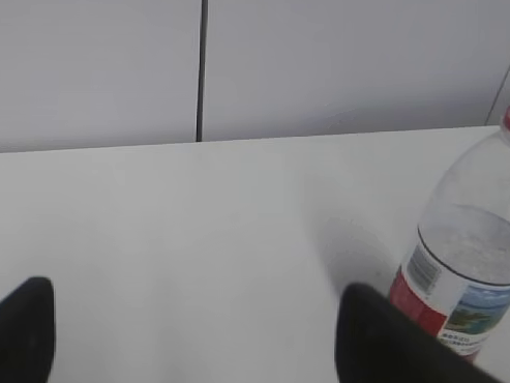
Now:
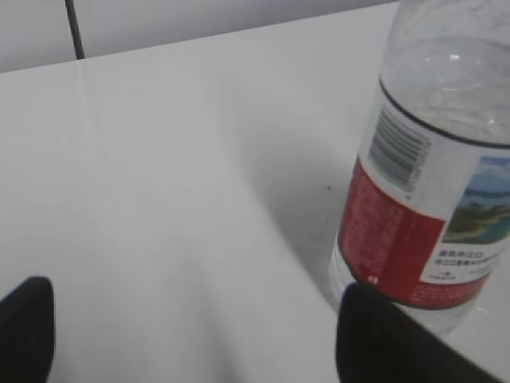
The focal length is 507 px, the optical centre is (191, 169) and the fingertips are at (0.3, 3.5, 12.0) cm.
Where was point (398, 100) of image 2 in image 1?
[427, 243]
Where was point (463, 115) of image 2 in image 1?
[460, 261]
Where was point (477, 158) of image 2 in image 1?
[466, 285]
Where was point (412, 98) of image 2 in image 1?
[434, 244]
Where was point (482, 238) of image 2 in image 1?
[468, 330]
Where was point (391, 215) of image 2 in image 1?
[416, 306]
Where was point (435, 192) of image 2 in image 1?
[442, 298]
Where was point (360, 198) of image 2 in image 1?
[398, 291]
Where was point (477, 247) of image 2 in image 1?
[465, 335]
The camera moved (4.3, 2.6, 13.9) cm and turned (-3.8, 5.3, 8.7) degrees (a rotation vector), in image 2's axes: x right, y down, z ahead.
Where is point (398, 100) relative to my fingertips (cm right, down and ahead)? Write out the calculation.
In image 1: (427, 243)
Lens distortion: small
Without the rotation = (427, 243) rotated by (3.8, -5.3, -8.7) degrees = (377, 175)
Parallax in y = 175 - 100 = 75 px
Pixels from centre = 175 - 169 = 6 px
Depth = (focal length × move down - pixels from centre × move ahead) / parallax = (507 × 2.6 - 6 × 13.9) / 75 = (1318.2 - 83.4) / 75 = 1234.8 / 75 = 16.5 cm
Right of the camera = (x - centre x) × depth / focal length = (398 - 191) × 16.5 / 507 = 6.7 cm
Down from the camera = (y - centre y) × depth / focal length = (100 - 169) × 16.5 / 507 = -2.2 cm
From the fingertips = (right, down, depth) - fingertips = (6.7, -2.2, 16.5) - (0.3, 3.5, 12.0) = (6.4, -5.7, 4.5) cm
Between the fingers? no
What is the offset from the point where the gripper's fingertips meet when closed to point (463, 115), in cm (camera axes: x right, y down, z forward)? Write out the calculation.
In image 1: (460, 261)
Lens distortion: small
Without the rotation = (460, 261) rotated by (3.8, -5.3, -8.7) degrees = (409, 187)
Parallax in y = 187 - 115 = 72 px
Pixels from centre = 187 - 169 = 18 px
Depth = (focal length × move down - pixels from centre × move ahead) / parallax = (507 × 2.6 - 18 × 13.9) / 72 = (1318.2 - 250.2) / 72 = 1068 / 72 = 14.8 cm
Right of the camera = (x - centre x) × depth / focal length = (463 - 191) × 14.8 / 507 = 7.9 cm
Down from the camera = (y - centre y) × depth / focal length = (115 - 169) × 14.8 / 507 = -1.6 cm
From the fingertips = (right, down, depth) - fingertips = (7.9, -1.6, 14.8) - (0.3, 3.5, 12.0) = (7.6, -5.1, 2.8) cm
Between the fingers? no
